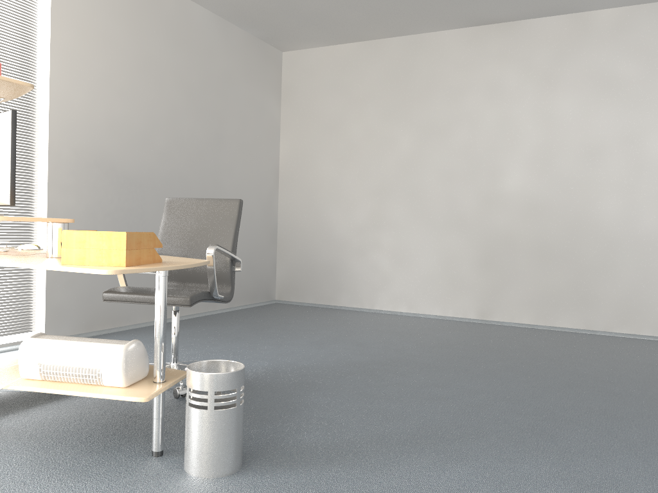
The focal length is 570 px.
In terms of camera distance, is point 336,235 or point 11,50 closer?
point 11,50

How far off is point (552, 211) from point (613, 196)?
530 millimetres

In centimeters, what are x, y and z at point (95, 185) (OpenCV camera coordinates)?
(-182, -47, 443)

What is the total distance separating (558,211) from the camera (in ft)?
17.8

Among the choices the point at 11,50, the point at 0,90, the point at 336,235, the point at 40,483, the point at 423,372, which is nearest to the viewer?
the point at 40,483

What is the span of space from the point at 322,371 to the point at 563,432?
1460mm

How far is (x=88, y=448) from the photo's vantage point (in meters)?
2.21

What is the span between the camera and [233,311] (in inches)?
237

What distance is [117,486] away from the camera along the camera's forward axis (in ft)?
6.23

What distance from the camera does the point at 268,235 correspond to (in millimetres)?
6669

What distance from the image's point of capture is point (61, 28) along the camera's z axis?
4.11 meters

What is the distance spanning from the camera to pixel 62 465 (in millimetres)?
2045

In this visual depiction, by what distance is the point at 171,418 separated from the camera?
2.58m

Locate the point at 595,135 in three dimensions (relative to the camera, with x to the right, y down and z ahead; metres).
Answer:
(2.46, -1.03, 5.27)

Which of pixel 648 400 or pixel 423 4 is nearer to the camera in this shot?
pixel 648 400

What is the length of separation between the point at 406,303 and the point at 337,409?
3424 millimetres

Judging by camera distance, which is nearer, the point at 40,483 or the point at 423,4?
the point at 40,483

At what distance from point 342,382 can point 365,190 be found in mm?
3340

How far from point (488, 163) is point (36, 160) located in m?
4.03

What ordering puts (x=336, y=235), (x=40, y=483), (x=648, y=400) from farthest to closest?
(x=336, y=235) → (x=648, y=400) → (x=40, y=483)

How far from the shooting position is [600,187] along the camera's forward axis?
5.26 metres

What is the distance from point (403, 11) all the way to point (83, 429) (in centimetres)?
460

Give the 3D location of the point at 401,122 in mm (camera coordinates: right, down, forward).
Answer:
(783, -1335, 6116)
